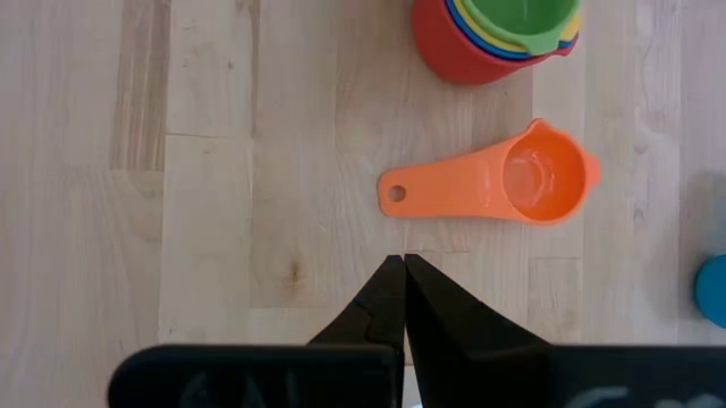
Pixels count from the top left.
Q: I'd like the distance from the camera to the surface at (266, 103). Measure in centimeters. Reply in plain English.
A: I'd say 21.3 cm.
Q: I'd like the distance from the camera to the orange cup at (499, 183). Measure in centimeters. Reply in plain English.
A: I'd say 21.8 cm.
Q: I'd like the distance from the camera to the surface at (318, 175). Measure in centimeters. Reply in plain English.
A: I'd say 22.0 cm.
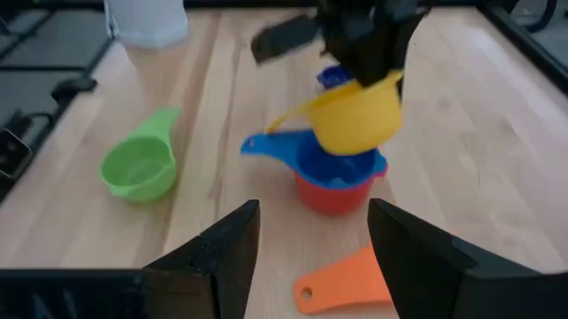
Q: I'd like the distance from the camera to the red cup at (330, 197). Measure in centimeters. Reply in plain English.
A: I'd say 26.4 cm.
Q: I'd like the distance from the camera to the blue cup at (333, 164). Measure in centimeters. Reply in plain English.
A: I'd say 28.7 cm.
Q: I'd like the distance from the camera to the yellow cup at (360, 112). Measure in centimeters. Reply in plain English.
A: I'd say 21.9 cm.
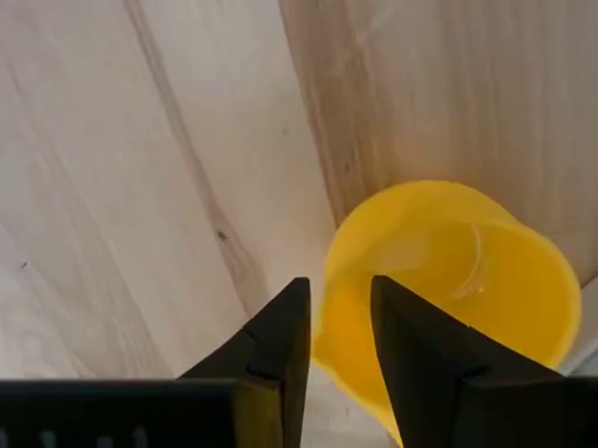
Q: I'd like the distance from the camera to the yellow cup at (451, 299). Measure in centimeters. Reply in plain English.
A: I'd say 14.9 cm.
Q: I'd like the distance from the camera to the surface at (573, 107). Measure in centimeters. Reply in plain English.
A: I'd say 13.7 cm.
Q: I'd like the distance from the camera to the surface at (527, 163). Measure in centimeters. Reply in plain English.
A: I'd say 14.6 cm.
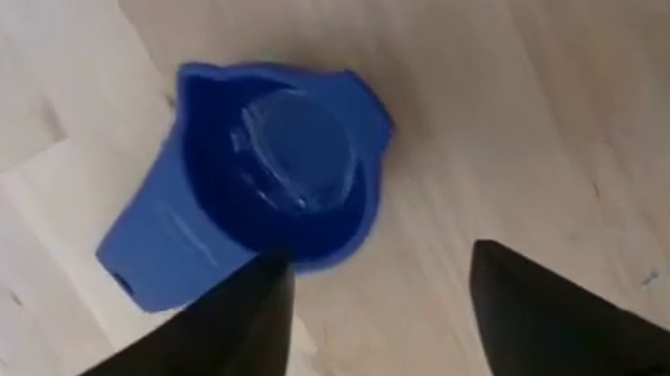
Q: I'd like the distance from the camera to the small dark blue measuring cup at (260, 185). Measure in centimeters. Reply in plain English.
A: I'd say 14.5 cm.
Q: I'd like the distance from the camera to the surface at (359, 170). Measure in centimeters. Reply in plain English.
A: I'd say 12.5 cm.
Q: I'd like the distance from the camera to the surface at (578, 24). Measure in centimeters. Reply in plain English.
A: I'd say 11.1 cm.
